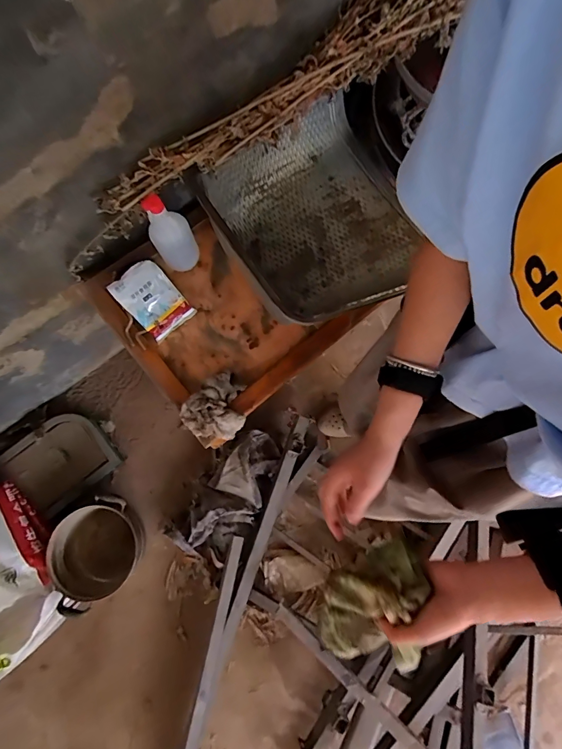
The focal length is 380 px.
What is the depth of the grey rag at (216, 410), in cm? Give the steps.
Edges: (194, 436), (244, 387)
Physical size ~ 15.3 cm
Size in the image = sqrt((244 - 194)**2 + (436 - 387)**2) = 70 px
Depth = focal length * physical size / size in the image = 380 * 15.3 / 70 = 83.1 cm
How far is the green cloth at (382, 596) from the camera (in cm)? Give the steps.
Edges: (400, 537), (400, 673)
Physical size ~ 14.9 cm
Size in the image = 673 - 537 = 136 px
Depth = focal length * physical size / size in the image = 380 * 14.9 / 136 = 41.6 cm
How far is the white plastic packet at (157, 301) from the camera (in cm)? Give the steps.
Edges: (127, 270), (176, 329)
Physical size ~ 17.4 cm
Size in the image = sqrt((176 - 127)**2 + (329 - 270)**2) = 77 px
Depth = focal length * physical size / size in the image = 380 * 17.4 / 77 = 85.9 cm
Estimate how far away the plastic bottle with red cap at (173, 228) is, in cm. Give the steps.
Edges: (150, 194), (188, 271)
Physical size ~ 18.6 cm
Size in the image = sqrt((188 - 150)**2 + (271 - 194)**2) = 86 px
Depth = focal length * physical size / size in the image = 380 * 18.6 / 86 = 82.2 cm
